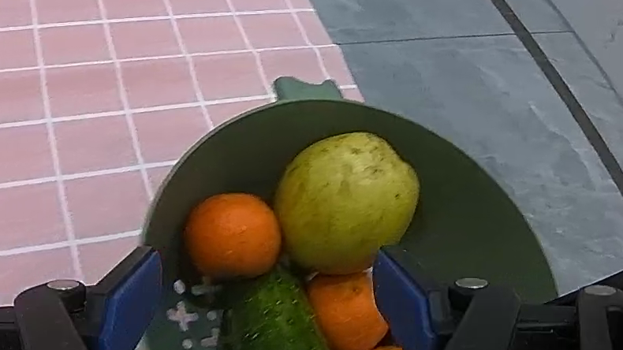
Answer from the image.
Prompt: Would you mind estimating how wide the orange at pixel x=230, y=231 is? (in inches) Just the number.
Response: 1.6

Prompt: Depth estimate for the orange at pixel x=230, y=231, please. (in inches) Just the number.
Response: 9.7

